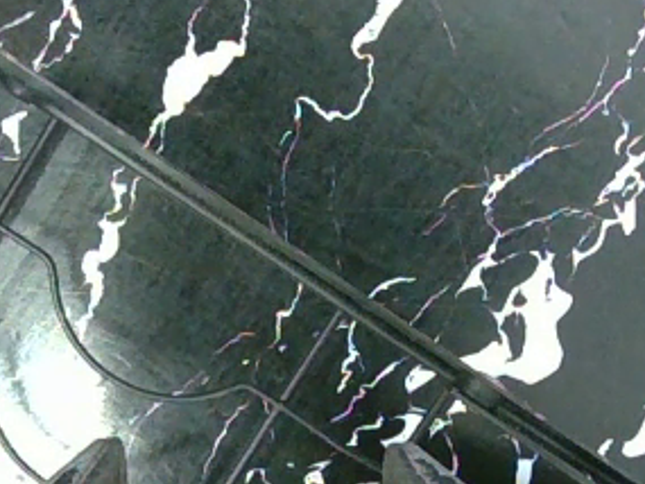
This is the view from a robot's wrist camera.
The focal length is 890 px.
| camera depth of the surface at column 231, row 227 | 25.9 centimeters. |
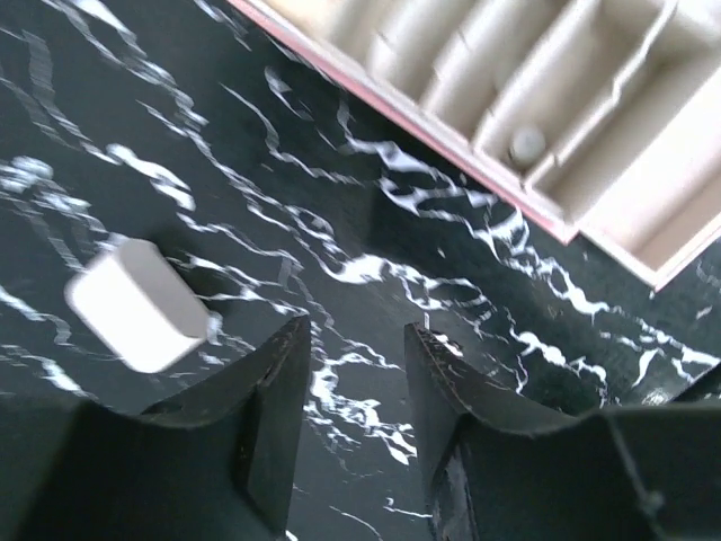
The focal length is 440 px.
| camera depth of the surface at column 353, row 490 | 29.9 centimeters. |
